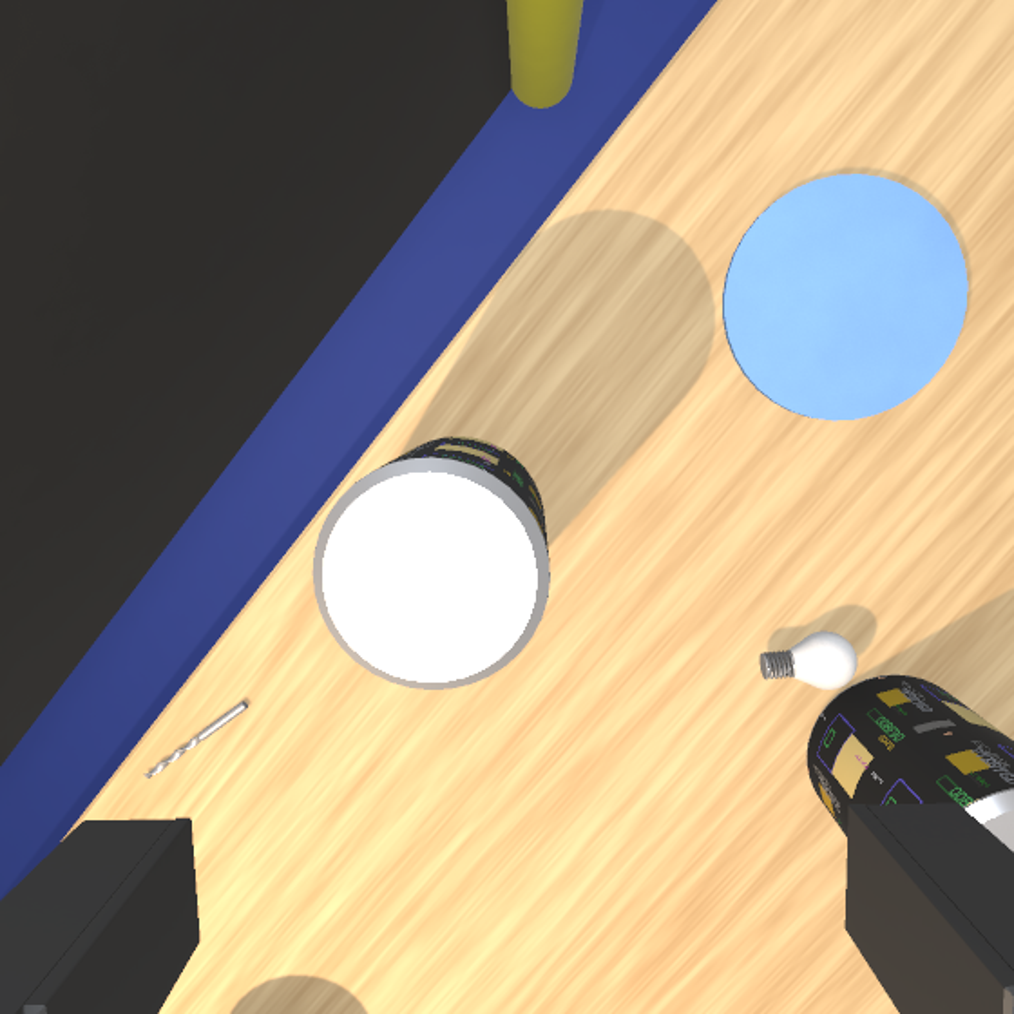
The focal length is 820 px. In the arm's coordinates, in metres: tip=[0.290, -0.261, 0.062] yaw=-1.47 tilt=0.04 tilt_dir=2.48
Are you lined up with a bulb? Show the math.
Bulb: pixel (813, 661)
Spot straight below the gripper: (526, 589)
Offset right in the picture ≈ 0.119 m
Offset up in the picture ≈ -0.055 m
Picture right, in the arm's axes = (cos(yaw), sin(yaw)) = (cos(-1.47), sin(-1.47)) = (0.101, -0.995)
Picture up, in the arm's axes = (-sin(yaw), cos(yaw)) = (0.995, 0.101)
Move = offset right × picture right + offset up × picture up = 0.119 × (0.101, -0.995) + (-0.055) × (0.995, 0.101) = (-0.043, -0.124) m
New position = tip + move = (0.290, -0.261) + (-0.043, -0.124) = (0.247, -0.385) m
Length of the move = √((-0.043)² + (-0.124)²) = 0.131 m
Lined up (within 0.02 m)? 0.131 ≥ 0.02, so no
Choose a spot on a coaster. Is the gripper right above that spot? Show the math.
Coaster: pixel (844, 297)
Spot straight below the gripper: (526, 589)
Offset right in the picture ≈ 0.132 m
Offset up in the picture ≈ 0.094 m
Picture right, in the arm's axes = (cos(yaw), sin(yaw)) = (cos(-1.47), sin(-1.47)) = (0.101, -0.995)
Picture up, in the arm's axes = (-sin(yaw), cos(yaw)) = (0.995, 0.101)
Move = offset right × picture right + offset up × picture up = 0.132 × (0.101, -0.995) + 0.094 × (0.995, 0.101) = (0.107, -0.122) m
New position = tip + move = (0.290, -0.261) + (0.107, -0.122) = (0.397, -0.383) m
Length of the move = √(0.107² + (-0.122)²) = 0.162 m
Lined up (within 0.02 m)? 0.162 ≥ 0.02, so no
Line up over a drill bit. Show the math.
Drill bit: pixel (200, 737)
Spot straight below the gripper: (526, 589)
Offset right in the picture ≈ -0.151 m
Offset up in the picture ≈ -0.094 m
Picture right, in the arm's axes = (cos(yaw), sin(yaw)) = (cos(-1.47), sin(-1.47)) = (0.101, -0.995)
Picture up, in the arm's axes = (-sin(yaw), cos(yaw)) = (0.995, 0.101)
Move = offset right × picture right + offset up × picture up = -0.151 × (0.101, -0.995) + (-0.094) × (0.995, 0.101) = (-0.109, 0.141) m
New position = tip + move = (0.290, -0.261) + (-0.109, 0.141) = (0.181, -0.120) m
Length of the move = √((-0.109)² + 0.141²) = 0.178 m
Lined up before the move (within 0.02 m)? 0.178 ≥ 0.02, so no
